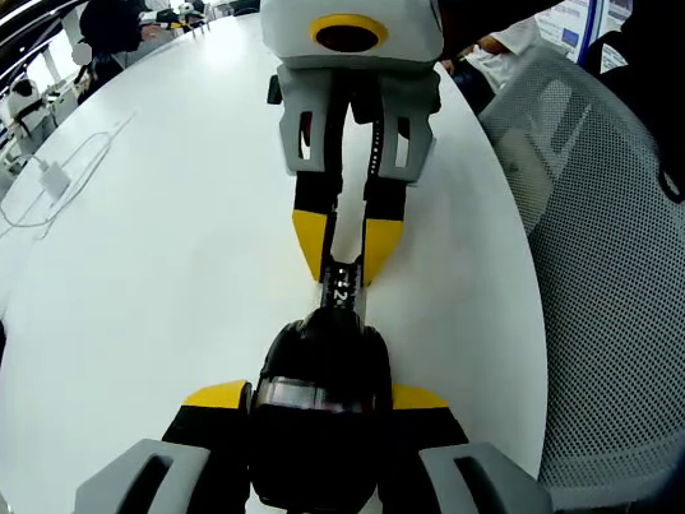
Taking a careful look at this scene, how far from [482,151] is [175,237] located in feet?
1.063

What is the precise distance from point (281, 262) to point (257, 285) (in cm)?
2.4

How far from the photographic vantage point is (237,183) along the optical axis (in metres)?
0.231

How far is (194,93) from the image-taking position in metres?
0.363

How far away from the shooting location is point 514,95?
9.56 inches

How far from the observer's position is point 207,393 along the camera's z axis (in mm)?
84

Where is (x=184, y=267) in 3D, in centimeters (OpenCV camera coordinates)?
(-12.3, 0.8, 18.5)

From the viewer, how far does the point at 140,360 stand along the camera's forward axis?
0.145m

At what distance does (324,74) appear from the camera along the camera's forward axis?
0.122 meters

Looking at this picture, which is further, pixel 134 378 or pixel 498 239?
pixel 498 239

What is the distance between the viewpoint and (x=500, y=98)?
266mm

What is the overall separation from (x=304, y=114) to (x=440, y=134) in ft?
0.658

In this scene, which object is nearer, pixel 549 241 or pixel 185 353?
pixel 185 353

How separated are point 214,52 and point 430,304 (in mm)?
799

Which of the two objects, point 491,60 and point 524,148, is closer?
point 524,148

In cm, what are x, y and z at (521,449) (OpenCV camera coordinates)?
(12.7, 13.1, 12.0)

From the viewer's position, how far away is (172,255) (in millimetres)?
190

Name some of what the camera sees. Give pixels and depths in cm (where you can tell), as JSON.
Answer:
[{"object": "tape measure", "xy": [320, 359], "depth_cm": 7.8}, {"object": "grey mesh chair", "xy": [611, 271]}]
